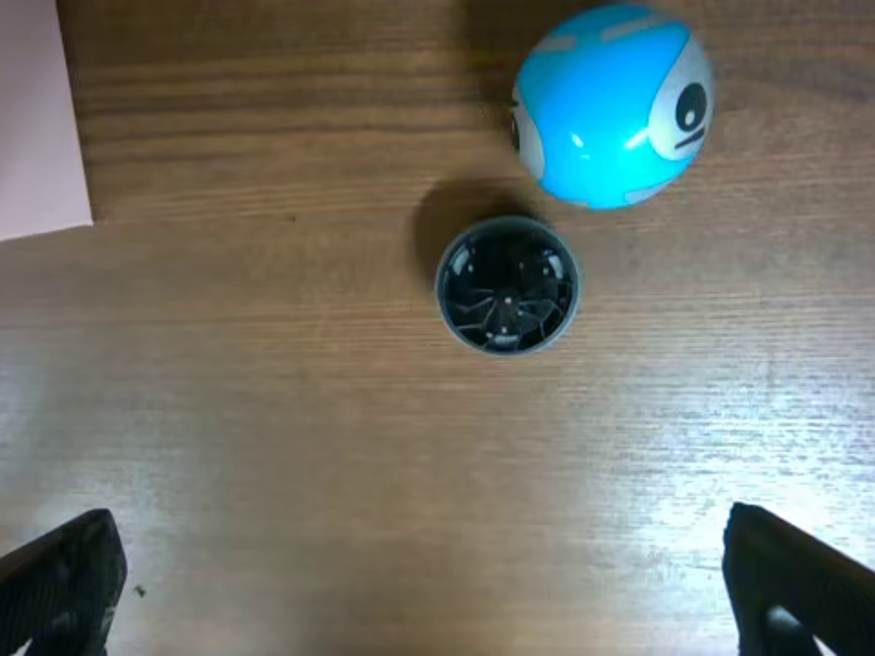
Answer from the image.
Zoomed in at the top of this image and scrolling down, which of the black disc or the blue ball comes into view first?
The blue ball.

Which way, left or right, would I slide the gripper in a photo edit to move it away from the blue ball?
Left.

From the camera's perspective, if the gripper moves sideways to knock the blue ball aside, is the gripper side farthest from the blue ball its right or left?
Left.

